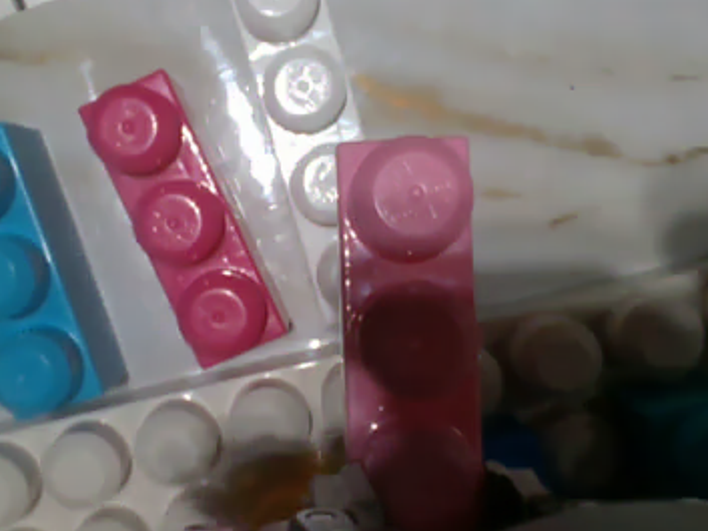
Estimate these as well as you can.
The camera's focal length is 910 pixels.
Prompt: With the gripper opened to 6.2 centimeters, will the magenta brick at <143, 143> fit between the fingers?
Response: yes

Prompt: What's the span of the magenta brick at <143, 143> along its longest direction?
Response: 8.7 centimeters

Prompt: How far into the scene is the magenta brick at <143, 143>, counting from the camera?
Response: 27.0 centimeters

